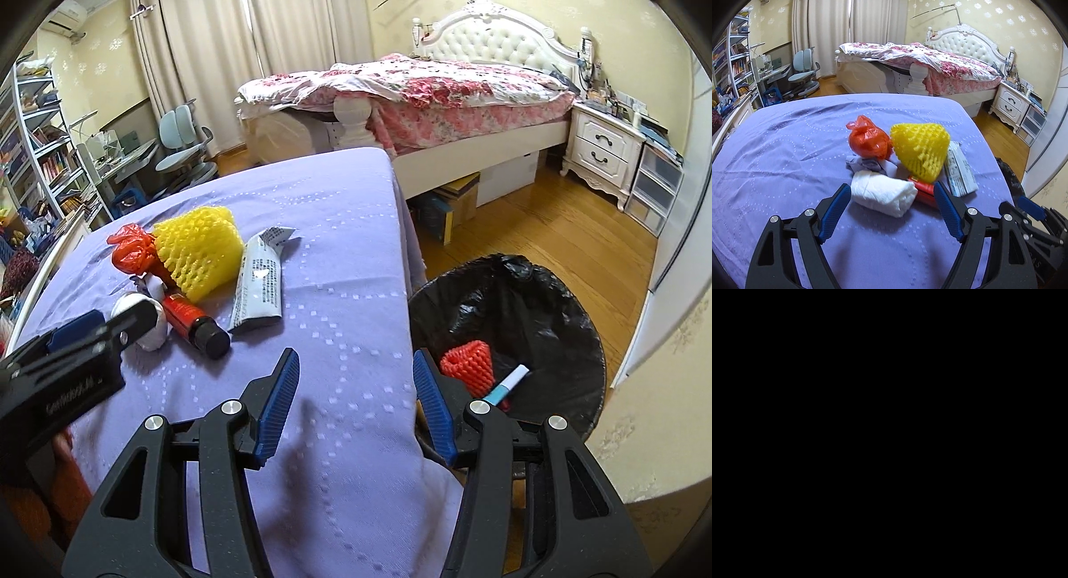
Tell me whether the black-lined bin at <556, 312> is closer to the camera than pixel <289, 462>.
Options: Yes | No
No
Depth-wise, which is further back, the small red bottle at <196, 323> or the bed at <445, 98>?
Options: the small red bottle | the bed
the bed
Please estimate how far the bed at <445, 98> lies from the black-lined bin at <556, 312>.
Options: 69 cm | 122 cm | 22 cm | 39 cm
69 cm
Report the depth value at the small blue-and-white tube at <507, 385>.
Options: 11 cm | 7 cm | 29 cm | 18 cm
29 cm
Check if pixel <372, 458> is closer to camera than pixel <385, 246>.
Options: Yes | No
Yes
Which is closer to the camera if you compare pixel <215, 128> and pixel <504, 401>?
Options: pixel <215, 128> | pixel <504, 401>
pixel <504, 401>
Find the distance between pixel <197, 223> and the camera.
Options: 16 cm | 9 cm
16 cm
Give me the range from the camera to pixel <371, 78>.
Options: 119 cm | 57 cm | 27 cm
57 cm
